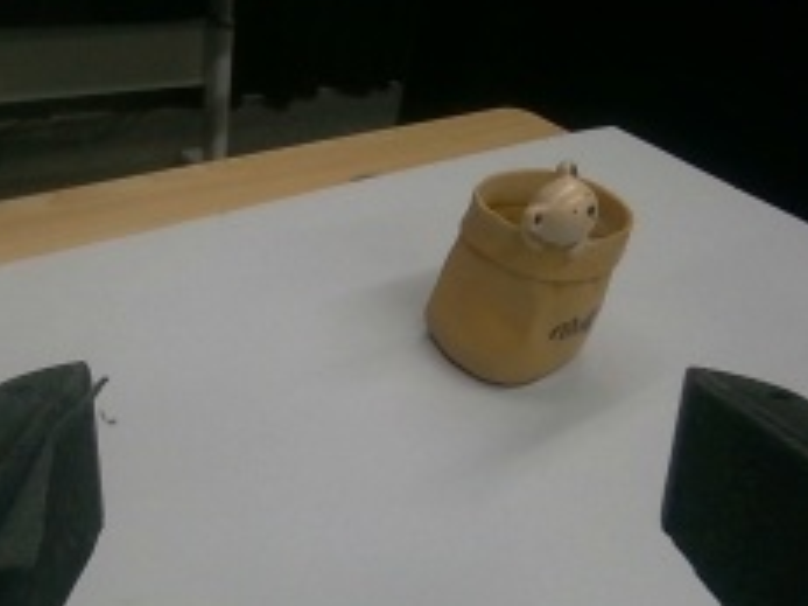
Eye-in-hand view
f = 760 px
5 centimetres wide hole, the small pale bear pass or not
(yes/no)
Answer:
Yes
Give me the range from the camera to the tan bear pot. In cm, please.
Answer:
33.4 centimetres
